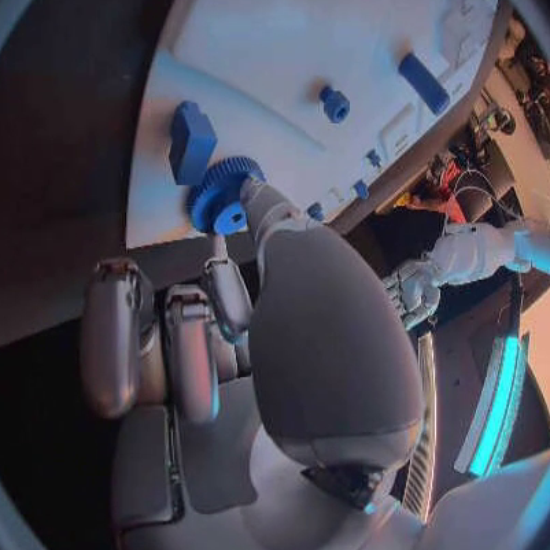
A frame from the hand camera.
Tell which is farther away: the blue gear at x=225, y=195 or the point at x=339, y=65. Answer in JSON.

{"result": "blue gear at x=225, y=195"}

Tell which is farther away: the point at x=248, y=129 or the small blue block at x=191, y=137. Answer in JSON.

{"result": "point at x=248, y=129"}

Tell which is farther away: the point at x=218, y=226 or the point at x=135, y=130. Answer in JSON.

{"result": "point at x=218, y=226"}

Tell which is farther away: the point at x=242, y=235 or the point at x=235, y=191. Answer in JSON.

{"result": "point at x=242, y=235"}

